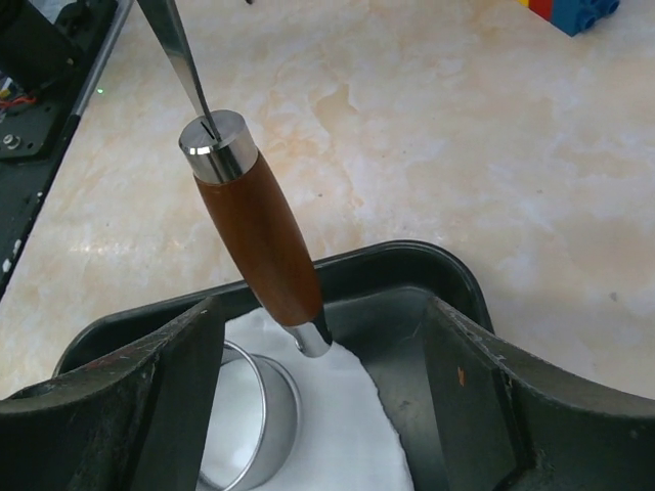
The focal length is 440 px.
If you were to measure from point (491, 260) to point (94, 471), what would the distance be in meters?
0.198

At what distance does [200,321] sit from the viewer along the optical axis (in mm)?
120

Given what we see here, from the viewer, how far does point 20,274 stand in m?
0.336

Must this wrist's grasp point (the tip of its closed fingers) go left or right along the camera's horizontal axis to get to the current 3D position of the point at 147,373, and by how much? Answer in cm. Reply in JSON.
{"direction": "left", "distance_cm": 3.4}

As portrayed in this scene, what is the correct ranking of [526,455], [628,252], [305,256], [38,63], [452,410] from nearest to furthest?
[526,455], [452,410], [305,256], [628,252], [38,63]

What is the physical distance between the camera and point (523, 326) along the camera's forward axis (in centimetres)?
20.5

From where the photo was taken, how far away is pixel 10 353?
305mm

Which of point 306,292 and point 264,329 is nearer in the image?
point 306,292

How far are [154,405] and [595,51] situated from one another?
0.293 metres

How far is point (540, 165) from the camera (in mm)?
236

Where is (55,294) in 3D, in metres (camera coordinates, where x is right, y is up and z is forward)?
(-0.192, -0.034, 0.314)

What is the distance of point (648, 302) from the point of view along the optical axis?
7.57 inches

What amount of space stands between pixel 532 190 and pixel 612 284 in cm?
6.1

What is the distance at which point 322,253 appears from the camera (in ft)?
0.845

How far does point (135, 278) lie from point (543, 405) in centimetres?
28.0

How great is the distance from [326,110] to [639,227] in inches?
7.73

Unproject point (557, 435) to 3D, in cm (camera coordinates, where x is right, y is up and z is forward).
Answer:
(3.2, -2.7, 6.1)

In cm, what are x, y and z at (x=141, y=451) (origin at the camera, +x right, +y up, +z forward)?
(-3.5, -3.9, 8.3)

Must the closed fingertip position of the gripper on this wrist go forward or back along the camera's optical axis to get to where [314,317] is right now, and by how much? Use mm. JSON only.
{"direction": "forward", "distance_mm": 23}

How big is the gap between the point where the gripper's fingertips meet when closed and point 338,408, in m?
0.087

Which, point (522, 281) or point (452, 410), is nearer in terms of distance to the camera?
point (452, 410)

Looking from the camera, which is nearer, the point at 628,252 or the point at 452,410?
the point at 452,410

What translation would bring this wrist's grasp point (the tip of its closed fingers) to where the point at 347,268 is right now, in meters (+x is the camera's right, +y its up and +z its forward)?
(0.012, 0.010, 0.079)

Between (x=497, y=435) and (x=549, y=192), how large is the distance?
180 millimetres

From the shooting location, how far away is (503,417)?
3.14 inches

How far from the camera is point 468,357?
0.099 m

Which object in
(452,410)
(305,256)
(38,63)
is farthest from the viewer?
(38,63)
